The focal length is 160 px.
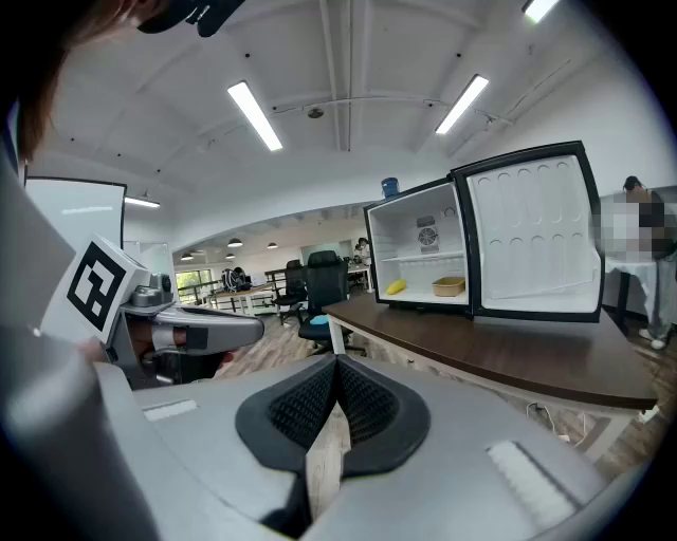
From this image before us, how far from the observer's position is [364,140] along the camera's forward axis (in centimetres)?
273.8

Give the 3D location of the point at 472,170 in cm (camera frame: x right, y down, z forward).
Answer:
(39.4, -29.7, 33.9)

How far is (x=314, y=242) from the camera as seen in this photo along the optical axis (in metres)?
4.909

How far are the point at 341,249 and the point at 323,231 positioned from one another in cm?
80.1

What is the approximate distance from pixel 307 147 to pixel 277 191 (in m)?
1.123

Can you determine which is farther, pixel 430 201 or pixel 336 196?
pixel 336 196

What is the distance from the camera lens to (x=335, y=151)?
3.007 m

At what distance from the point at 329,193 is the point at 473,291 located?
128.20 inches

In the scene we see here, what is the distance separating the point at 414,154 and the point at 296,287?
13.239ft

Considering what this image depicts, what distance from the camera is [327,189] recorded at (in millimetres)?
3113

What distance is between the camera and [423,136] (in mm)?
2480

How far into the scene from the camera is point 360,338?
1.899m

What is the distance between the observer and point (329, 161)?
3026mm

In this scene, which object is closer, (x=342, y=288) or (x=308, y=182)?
(x=342, y=288)

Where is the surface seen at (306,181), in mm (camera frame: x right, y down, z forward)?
(-673, -1910, 3071)

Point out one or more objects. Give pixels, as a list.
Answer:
- container (449,285)

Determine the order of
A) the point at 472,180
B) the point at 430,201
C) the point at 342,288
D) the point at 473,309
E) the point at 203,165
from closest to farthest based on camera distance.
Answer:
1. the point at 472,180
2. the point at 473,309
3. the point at 430,201
4. the point at 342,288
5. the point at 203,165

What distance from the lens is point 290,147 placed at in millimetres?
2685
